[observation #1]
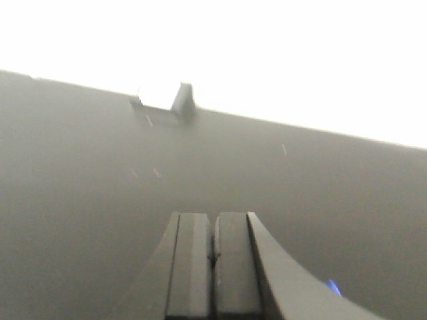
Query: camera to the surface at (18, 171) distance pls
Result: 70.3cm
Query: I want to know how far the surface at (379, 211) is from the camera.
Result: 59.9cm
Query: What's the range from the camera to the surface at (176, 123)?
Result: 87.6cm
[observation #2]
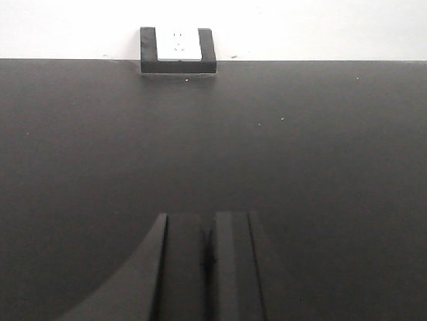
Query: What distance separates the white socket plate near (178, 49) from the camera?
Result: 73.5cm
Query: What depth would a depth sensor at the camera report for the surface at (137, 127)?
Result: 53.1cm
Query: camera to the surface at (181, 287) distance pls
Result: 9.0cm
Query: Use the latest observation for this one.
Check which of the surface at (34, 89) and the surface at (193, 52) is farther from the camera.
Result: the surface at (193, 52)
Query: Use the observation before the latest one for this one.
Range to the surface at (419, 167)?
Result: 72.2cm
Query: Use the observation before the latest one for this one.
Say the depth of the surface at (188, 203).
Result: 61.6cm
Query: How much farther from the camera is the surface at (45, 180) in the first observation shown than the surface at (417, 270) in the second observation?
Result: 34.1cm
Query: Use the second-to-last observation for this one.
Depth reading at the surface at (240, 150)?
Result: 77.7cm
